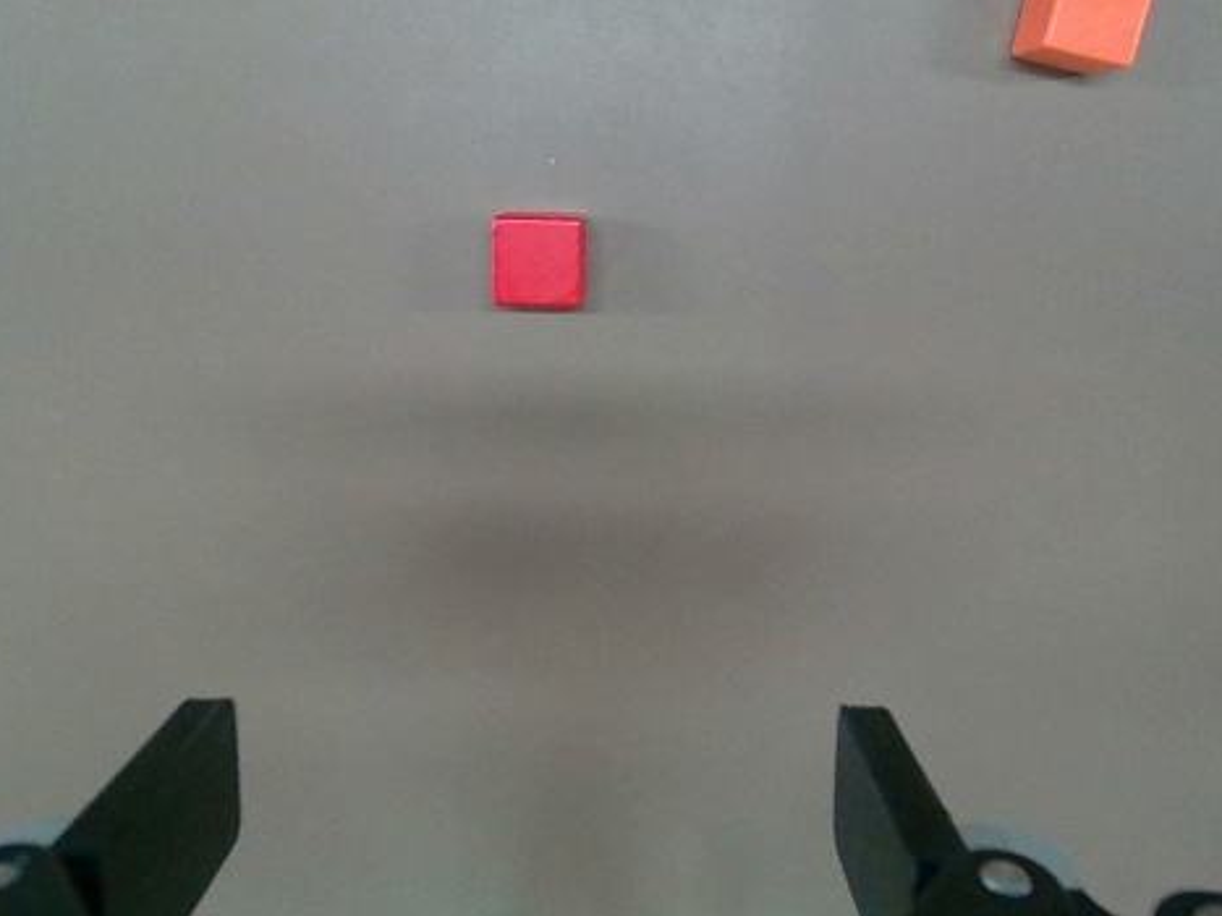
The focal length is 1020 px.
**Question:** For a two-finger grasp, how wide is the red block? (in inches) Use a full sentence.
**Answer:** The red block measures 2.1 in across.

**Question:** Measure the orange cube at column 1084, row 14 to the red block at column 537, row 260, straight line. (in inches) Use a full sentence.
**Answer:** The orange cube and the red block are 12.5 in apart.

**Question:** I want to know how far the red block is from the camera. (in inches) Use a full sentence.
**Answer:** Seen from the camera, the red block lies at a depth of 21.7 in.

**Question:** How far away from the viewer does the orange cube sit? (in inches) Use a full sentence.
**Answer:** Measured from the camera, the orange cube is 20.9 in away.

